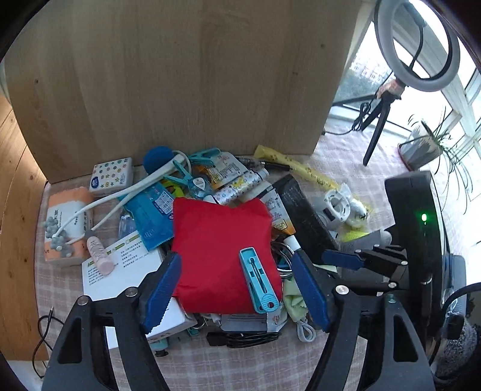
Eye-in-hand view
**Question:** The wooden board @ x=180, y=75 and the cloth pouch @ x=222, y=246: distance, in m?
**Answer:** About 0.202 m

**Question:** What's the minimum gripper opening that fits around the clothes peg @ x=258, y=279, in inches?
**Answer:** About 0.7 in

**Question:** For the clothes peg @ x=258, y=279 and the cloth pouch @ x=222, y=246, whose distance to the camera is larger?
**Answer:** The cloth pouch

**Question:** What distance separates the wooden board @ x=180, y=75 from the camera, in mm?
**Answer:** About 177 mm

